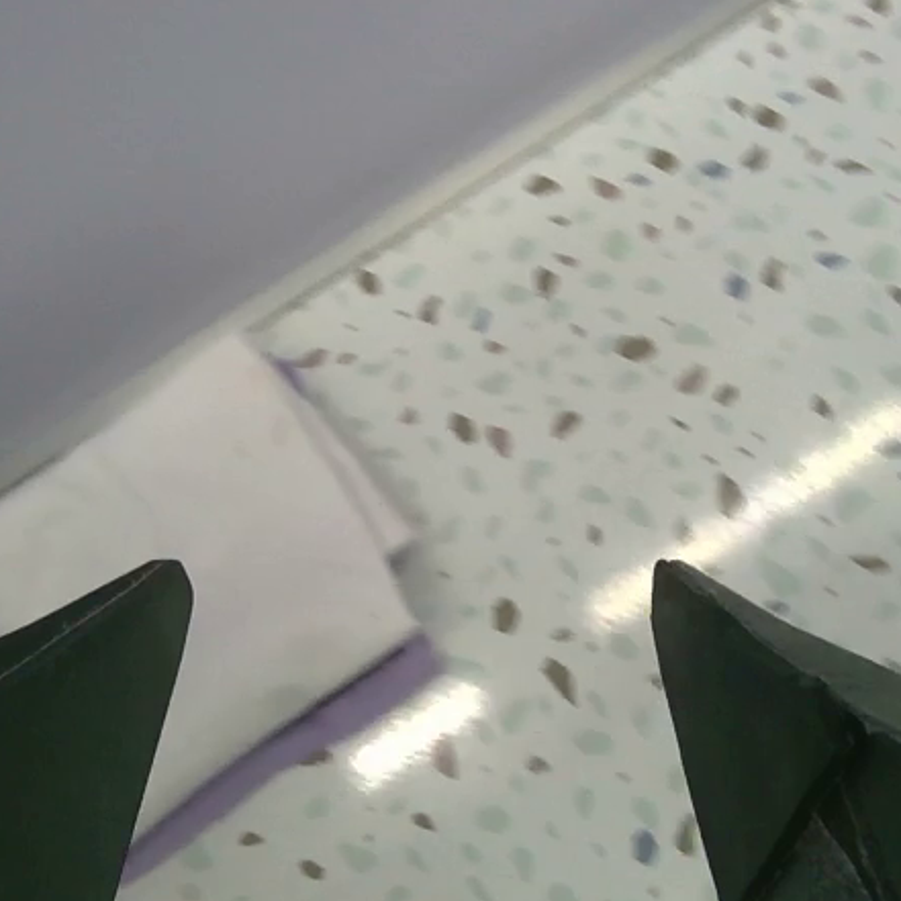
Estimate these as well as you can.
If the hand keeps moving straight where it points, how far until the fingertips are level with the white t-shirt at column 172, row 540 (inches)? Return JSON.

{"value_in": 6.6}

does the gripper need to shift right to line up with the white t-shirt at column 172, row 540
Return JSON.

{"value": false}

